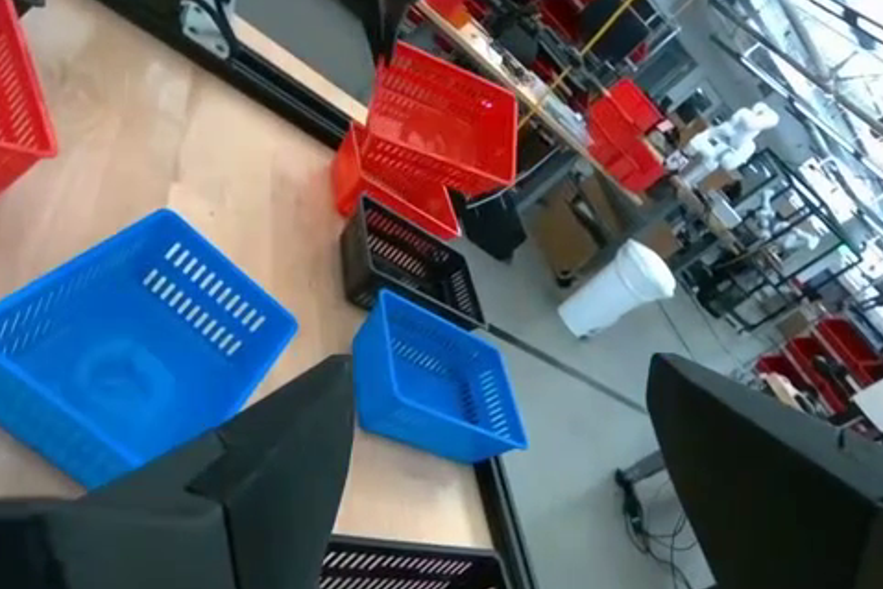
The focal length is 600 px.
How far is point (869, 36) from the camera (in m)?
4.141
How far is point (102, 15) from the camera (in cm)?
54.9
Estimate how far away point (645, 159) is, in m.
3.013
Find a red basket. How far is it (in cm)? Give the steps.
Location: (438, 139)
Endpoints: (371, 104), (514, 135)
Span in pixels = sqrt((514 - 371)^2 + (135 - 104)^2) = 146 px
Physical span ≈ 17.5 cm
Distance = focal length * physical span / span in pixels = 600 * 17.5 / 146 = 71.9 cm
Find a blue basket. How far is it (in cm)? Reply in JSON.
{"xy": [128, 351], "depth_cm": 35.4}
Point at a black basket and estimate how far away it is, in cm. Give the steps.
Location: (398, 259)
Endpoints: (340, 238), (483, 323)
Span in pixels = sqrt((483 - 340)^2 + (323 - 238)^2) = 166 px
Physical span ≈ 16.4 cm
Distance = focal length * physical span / span in pixels = 600 * 16.4 / 166 = 59.3 cm
